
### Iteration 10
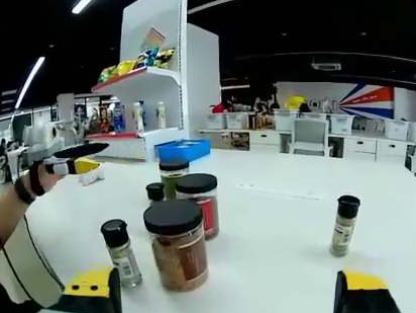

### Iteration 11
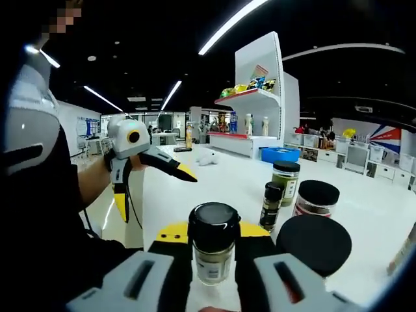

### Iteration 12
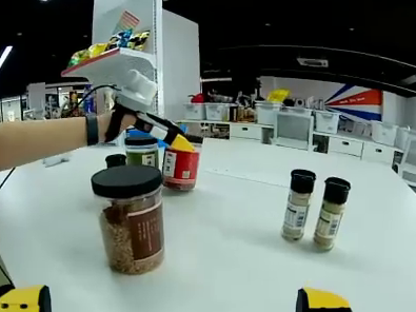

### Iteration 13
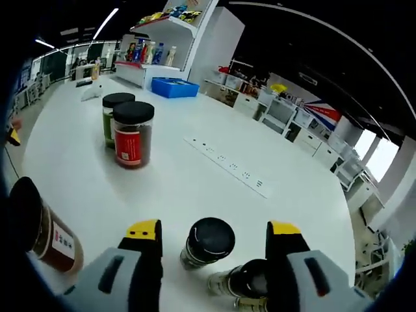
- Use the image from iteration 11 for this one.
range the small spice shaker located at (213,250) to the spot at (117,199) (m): 0.188

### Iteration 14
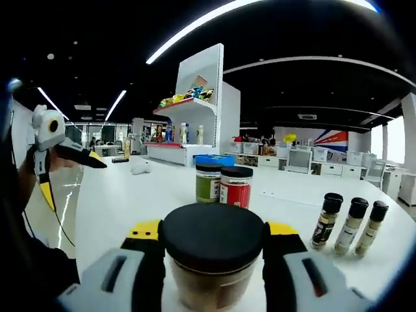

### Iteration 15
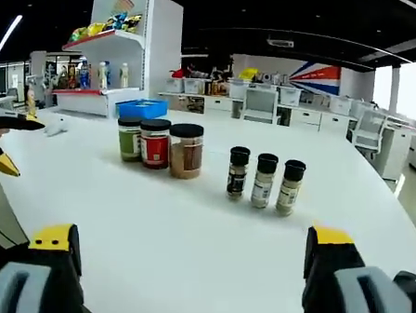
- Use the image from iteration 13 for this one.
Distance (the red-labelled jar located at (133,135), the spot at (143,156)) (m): 0.060
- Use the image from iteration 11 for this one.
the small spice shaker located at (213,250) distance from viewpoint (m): 0.090
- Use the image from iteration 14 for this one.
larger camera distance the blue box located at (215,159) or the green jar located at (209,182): blue box
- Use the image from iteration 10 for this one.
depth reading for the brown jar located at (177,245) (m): 0.260
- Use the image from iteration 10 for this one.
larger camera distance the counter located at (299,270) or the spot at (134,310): counter located at (299,270)
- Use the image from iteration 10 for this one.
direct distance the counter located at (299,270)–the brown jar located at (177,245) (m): 0.206
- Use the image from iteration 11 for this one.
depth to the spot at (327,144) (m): 1.879
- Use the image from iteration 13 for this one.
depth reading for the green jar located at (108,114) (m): 0.222
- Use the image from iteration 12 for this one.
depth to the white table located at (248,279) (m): 0.243
